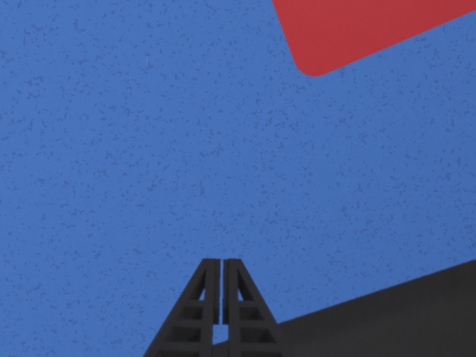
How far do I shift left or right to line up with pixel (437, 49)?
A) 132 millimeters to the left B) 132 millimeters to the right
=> B
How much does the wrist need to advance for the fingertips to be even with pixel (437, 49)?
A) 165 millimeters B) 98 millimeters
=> A
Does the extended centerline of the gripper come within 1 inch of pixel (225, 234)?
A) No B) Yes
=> A
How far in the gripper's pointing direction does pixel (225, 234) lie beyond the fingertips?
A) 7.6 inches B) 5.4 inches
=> B
